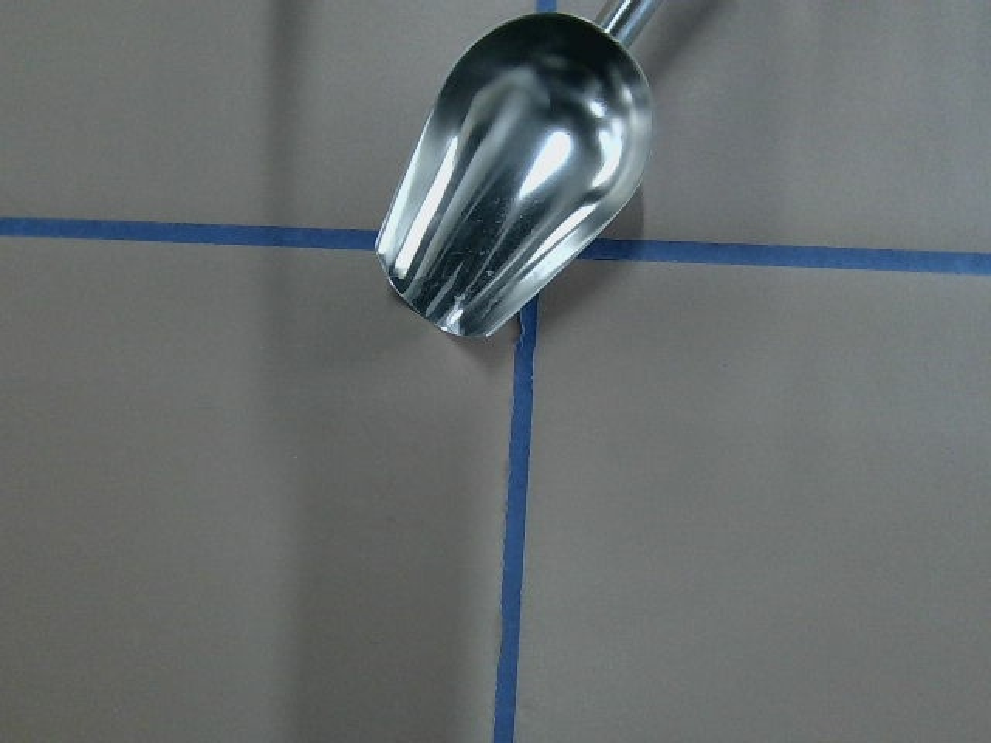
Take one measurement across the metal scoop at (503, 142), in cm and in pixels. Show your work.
Physical size: about 9.6 cm
Opposite edges: (432, 111), (630, 200)
Apparent size = sqrt((630 - 432)^2 + (200 - 111)^2) = 217 px
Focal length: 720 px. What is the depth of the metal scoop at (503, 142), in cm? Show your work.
Depth = focal length * physical size / apparent size = 720 * 9.6 / 217 = 31.9 cm
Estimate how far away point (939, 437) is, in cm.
33.0
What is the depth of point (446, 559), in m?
0.353
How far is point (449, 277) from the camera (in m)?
0.336
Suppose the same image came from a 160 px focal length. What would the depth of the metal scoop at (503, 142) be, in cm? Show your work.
Depth = focal length * physical size / apparent size = 160 * 9.6 / 217 = 7.1 cm
